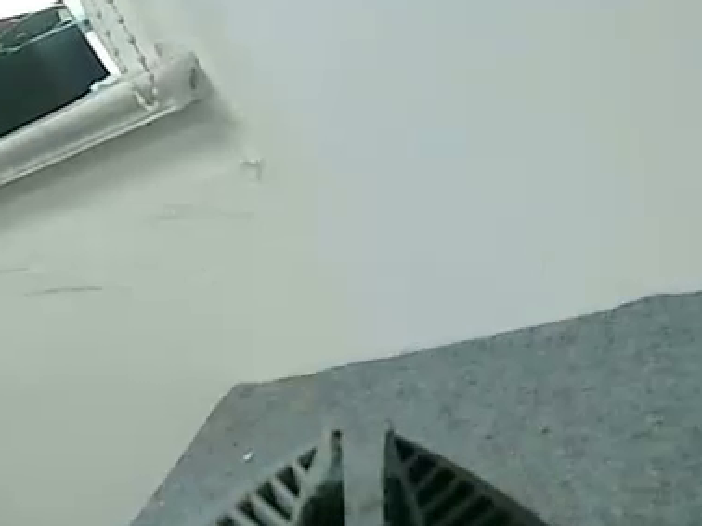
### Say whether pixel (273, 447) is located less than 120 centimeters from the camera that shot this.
yes

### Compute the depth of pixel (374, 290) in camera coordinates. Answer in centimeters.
Looks like 63.9 centimeters.

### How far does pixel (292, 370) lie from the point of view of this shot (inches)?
Roughly 27.5 inches.

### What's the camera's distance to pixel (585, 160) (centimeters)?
Close to 53.3 centimeters.

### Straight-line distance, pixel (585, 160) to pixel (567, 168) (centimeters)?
That's roughly 1.3 centimeters.

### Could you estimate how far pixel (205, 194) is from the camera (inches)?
Somewhere near 25.4 inches.

